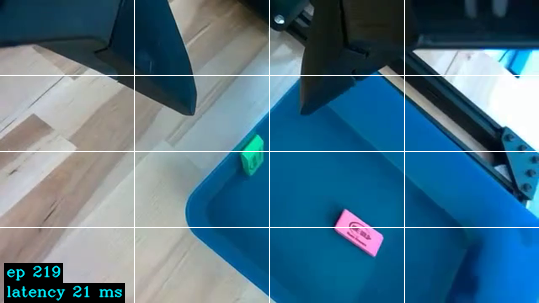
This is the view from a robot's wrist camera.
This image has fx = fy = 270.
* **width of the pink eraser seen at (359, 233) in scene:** 2.2 centimetres.
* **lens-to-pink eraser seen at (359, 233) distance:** 24.8 centimetres.
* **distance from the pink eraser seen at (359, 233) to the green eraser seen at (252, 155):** 12.6 centimetres.
